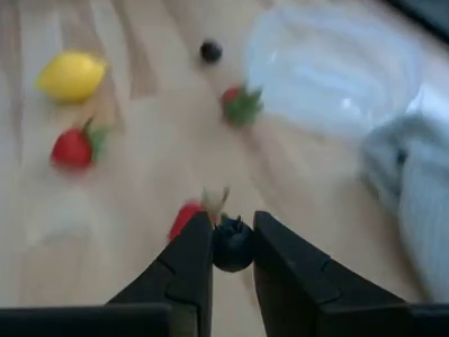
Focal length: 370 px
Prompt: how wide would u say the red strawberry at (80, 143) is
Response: 3.8 cm

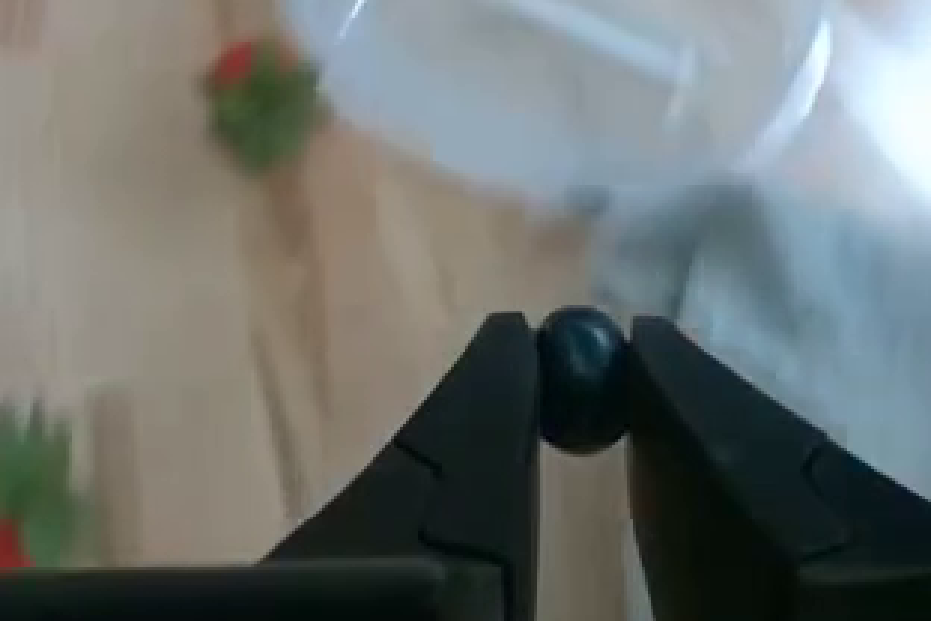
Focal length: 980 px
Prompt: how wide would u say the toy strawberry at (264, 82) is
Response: 3.6 cm

